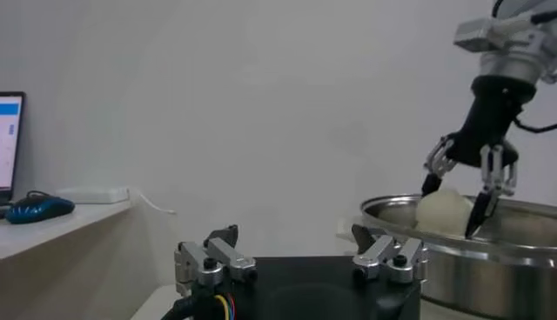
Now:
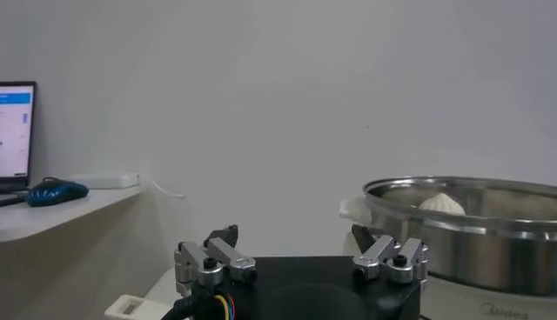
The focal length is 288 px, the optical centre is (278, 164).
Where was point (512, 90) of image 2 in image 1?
hidden
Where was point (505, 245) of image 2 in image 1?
[507, 272]
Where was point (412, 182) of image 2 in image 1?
[409, 199]
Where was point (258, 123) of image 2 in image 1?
[252, 138]
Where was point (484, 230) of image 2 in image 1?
[486, 256]
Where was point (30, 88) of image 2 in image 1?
[19, 98]
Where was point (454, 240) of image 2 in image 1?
[455, 265]
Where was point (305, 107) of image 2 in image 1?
[300, 122]
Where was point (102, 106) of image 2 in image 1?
[93, 118]
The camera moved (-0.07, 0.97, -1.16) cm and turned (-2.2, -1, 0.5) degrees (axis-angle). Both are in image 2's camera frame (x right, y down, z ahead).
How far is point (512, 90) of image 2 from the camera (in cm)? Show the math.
Same point in image 1: hidden, so can't triangulate
Estimated depth ~ 64.5 cm
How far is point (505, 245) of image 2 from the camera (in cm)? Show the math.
Same point in image 1: (507, 272)
Lens distortion: small
Corrected for the turn = (507, 272) rotated by (2.2, 1, -0.5) degrees = (513, 259)
Disparity in y = 259 - 245 = 14 px
Pixels from centre = 259 - 164 = 95 px
Depth = (focal length * move down - pixels from centre * move ahead) / disparity = (288 * 0.97 - 95 * (-1.16)) / 14 = (279.36 - (-110.2)) / 14 = 389.56 / 14 = 27.8 cm
